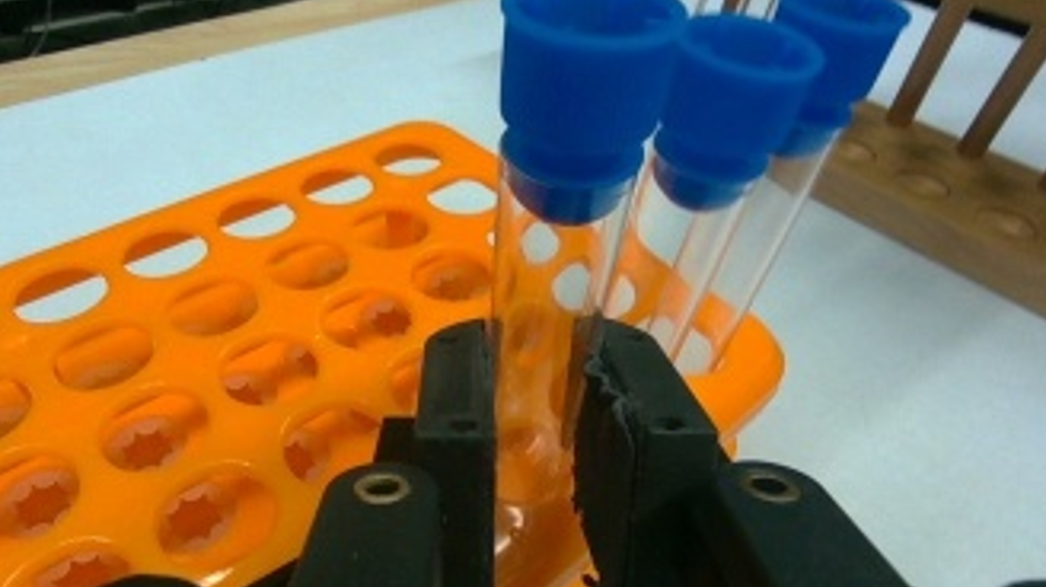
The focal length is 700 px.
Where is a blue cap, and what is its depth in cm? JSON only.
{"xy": [594, 135], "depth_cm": 5.2}
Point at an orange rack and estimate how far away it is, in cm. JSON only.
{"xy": [81, 422], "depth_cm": 12.0}
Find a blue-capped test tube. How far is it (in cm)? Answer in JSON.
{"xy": [559, 221], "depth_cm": 5.9}
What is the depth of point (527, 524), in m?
0.093
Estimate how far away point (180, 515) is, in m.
0.111
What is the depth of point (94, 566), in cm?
10.4
